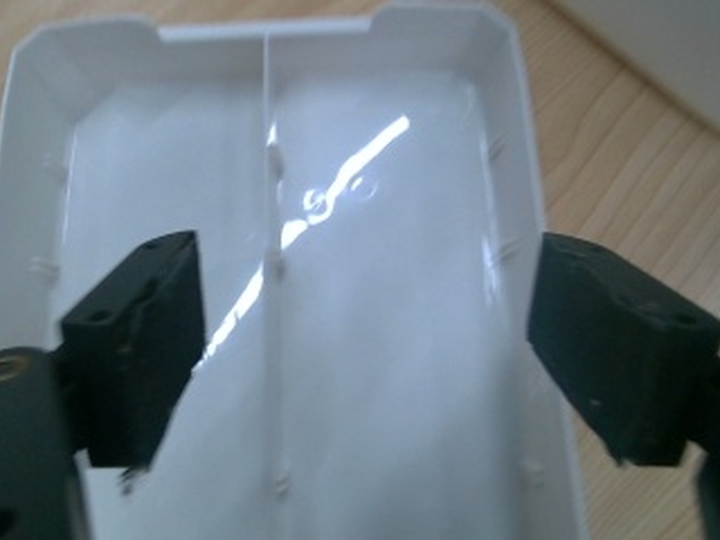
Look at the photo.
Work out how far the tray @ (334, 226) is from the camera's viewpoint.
Looks like 180 mm.
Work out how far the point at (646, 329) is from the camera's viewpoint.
Looks like 73 mm.
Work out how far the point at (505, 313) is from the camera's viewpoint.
Looks like 176 mm.
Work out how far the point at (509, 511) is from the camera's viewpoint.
Looks like 162 mm.
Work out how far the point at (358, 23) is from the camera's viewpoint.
Looks like 168 mm.
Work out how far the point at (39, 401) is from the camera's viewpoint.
Looks like 61 mm.
